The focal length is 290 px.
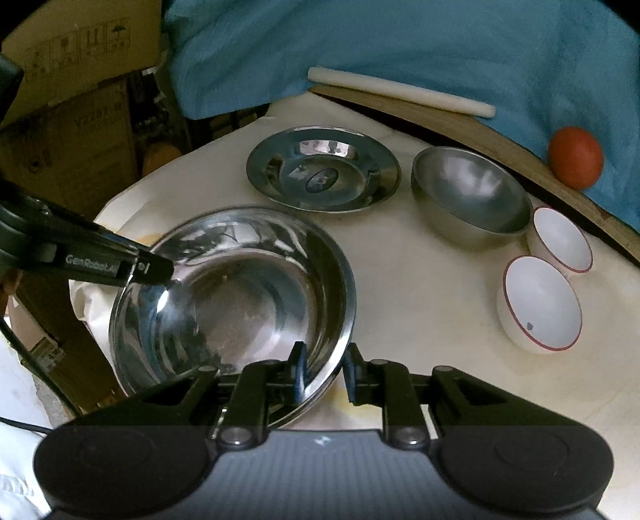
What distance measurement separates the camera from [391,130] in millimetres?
368

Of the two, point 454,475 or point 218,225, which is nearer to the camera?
point 454,475

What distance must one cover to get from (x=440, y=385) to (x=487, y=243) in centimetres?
20.8

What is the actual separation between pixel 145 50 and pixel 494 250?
391mm

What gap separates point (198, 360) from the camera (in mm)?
165

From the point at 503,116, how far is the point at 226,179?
365 mm

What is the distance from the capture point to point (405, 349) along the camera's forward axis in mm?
211

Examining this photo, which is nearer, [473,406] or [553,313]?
[473,406]

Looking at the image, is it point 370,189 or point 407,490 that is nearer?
point 407,490

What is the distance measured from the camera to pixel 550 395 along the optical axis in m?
0.18

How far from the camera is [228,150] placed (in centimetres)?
32.9

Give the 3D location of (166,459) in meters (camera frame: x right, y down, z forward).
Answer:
(-0.029, 0.036, 0.041)

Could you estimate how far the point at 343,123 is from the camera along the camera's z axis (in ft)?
1.21

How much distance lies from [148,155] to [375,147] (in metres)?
0.27

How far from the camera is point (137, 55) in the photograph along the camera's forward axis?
0.544 feet

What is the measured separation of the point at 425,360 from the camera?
20.5 cm

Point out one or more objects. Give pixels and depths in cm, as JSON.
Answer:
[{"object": "steel plate", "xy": [240, 296], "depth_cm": 18.5}]

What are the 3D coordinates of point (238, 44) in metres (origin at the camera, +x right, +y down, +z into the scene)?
(-0.084, -0.233, 0.228)
